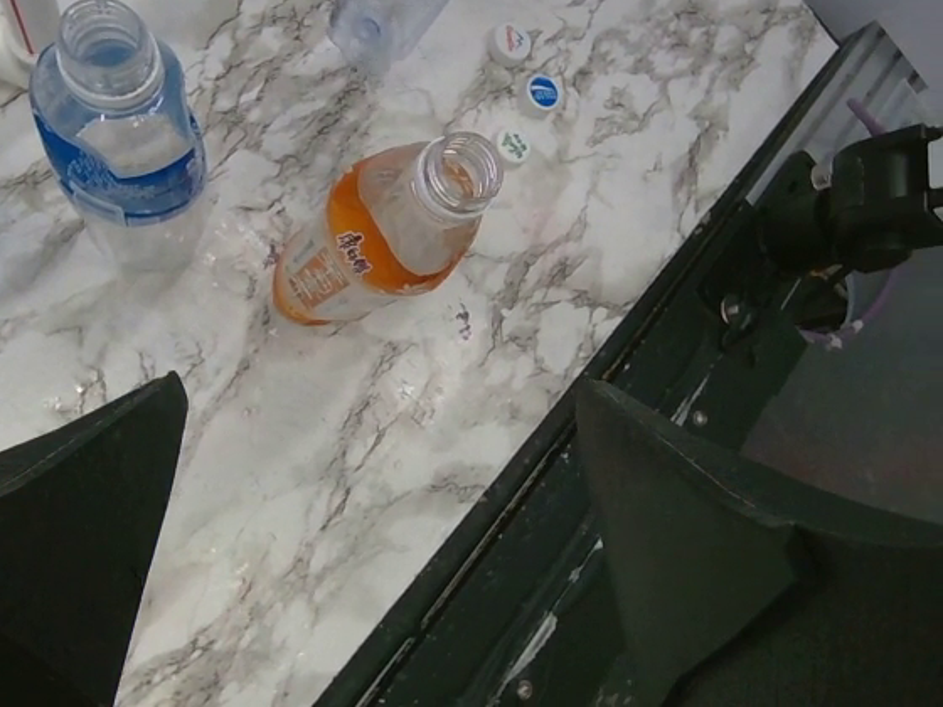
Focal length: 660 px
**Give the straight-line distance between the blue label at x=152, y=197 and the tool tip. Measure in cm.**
16.1 centimeters

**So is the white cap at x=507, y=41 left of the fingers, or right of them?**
right

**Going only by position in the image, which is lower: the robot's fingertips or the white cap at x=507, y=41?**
the robot's fingertips

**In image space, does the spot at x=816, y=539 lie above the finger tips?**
no

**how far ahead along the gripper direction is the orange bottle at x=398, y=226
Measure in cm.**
10.0 centimeters

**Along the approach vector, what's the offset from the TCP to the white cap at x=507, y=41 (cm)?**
39.9 centimeters

